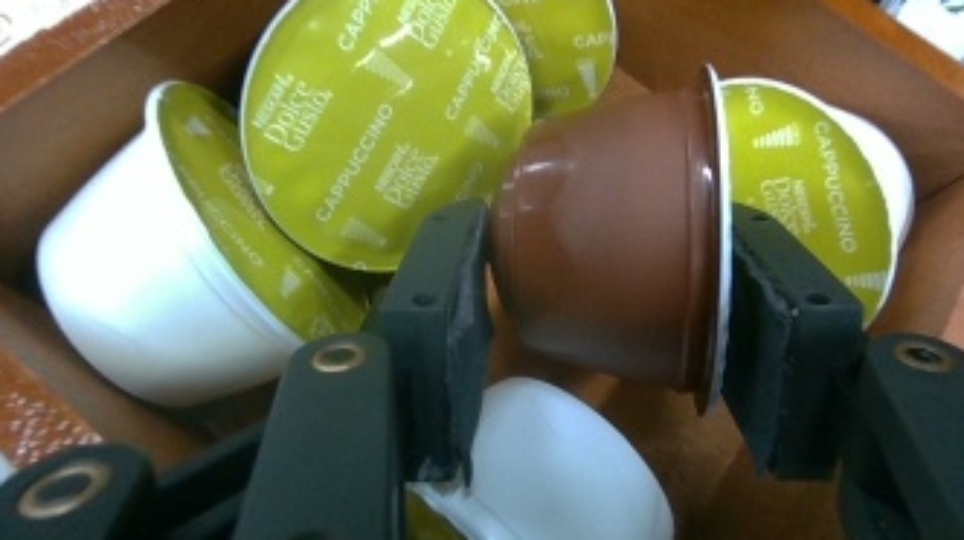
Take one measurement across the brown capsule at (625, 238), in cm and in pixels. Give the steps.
Real span: about 3.2 cm
Edges: (489, 238), (730, 238)
Span in the image = 730 - 489 = 241 px
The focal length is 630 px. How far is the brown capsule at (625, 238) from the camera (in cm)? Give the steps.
Distance = focal length * real span / span in the image = 630 * 3.2 / 241 = 8.4 cm
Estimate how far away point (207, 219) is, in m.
0.081
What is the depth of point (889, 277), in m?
0.100
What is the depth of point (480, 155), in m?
0.115
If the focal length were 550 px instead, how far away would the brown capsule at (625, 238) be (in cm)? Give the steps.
Distance = focal length * real span / span in the image = 550 * 3.2 / 241 = 7.3 cm
